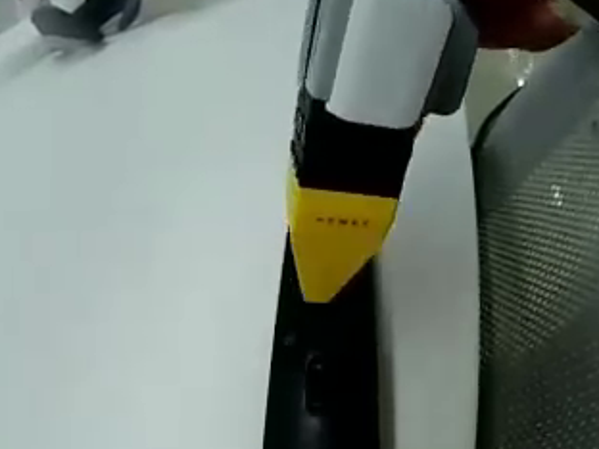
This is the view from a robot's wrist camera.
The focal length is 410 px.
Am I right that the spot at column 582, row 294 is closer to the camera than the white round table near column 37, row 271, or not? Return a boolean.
True
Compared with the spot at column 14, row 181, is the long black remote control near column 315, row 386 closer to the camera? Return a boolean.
True
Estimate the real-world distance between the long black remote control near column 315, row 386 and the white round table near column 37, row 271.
Just about 166 mm.
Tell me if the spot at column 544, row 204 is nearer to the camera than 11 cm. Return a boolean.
False
